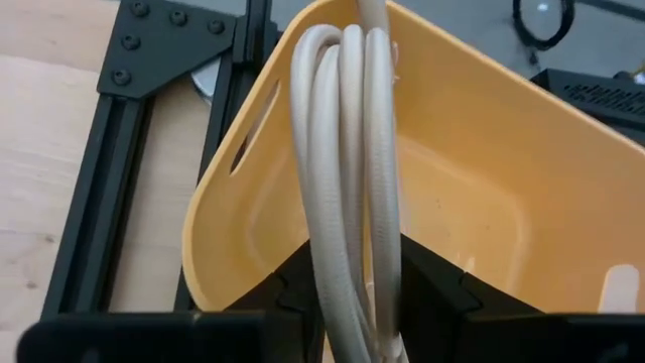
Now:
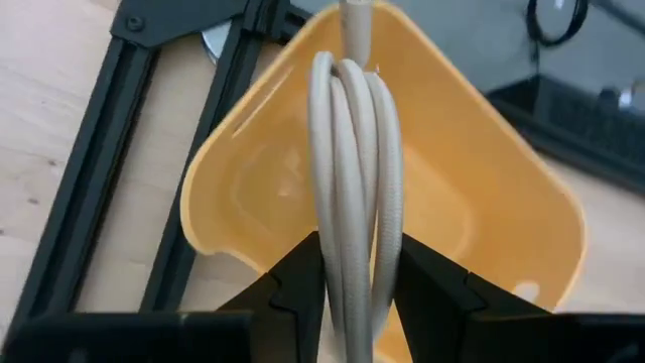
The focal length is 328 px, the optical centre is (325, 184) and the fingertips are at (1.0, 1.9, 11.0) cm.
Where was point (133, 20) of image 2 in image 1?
[119, 74]
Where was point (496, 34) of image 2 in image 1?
[492, 45]
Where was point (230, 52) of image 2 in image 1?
[224, 87]
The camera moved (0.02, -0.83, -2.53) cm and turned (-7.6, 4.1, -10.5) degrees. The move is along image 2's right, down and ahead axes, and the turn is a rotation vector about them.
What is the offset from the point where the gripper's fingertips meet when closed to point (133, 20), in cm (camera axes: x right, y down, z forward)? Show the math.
Match in image 1: (119, 74)
Lens distortion: small
Without the rotation = (119, 74) rotated by (7.6, -4.1, 10.5) degrees = (101, -27)
Disparity in y = -27 − 20 = -47 px
Pixels from centre = -27 − 184 = -211 px
Depth = (focal length × move down − pixels from centre × move ahead) / disparity = (328 × (-0.83) − (-211) × (-2.53)) / (-47) = (-272.24 − 533.83) / (-47) = -806.07 / (-47) = 17.2 cm
Right of the camera ≈ -10.3 cm
Down from the camera ≈ -8.8 cm
Offset = (right, down, depth) − fingertips = (-10.3, -8.8, 17.2) − (1.0, 1.9, 11.0) = (-11.3, -10.7, 6.2) cm
If I closed now, would that point be between the fingertips? no
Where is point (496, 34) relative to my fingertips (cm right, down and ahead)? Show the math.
Match in image 1: (492, 45)
Lens distortion: small
Without the rotation = (492, 45) rotated by (7.6, -4.1, 10.5) degrees = (499, 29)
Disparity in y = 29 − 34 = -5 px, too small to triangulate
Estimated depth ≈ 27.0 cm
Right of the camera ≈ 14.3 cm
Down from the camera ≈ -12.5 cm
Offset = (right, down, depth) − fingertips = (14.3, -12.5, 27.0) − (1.0, 1.9, 11.0) = (13.3, -14.4, 16.0) cm
If I closed now, would that point be between the fingertips? no
